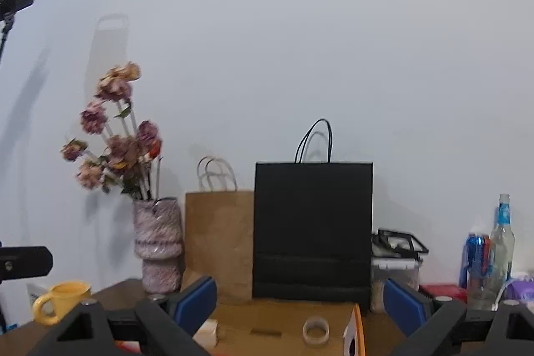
the tape roll grasp width	47 mm
the tape roll depth estimate	528 mm
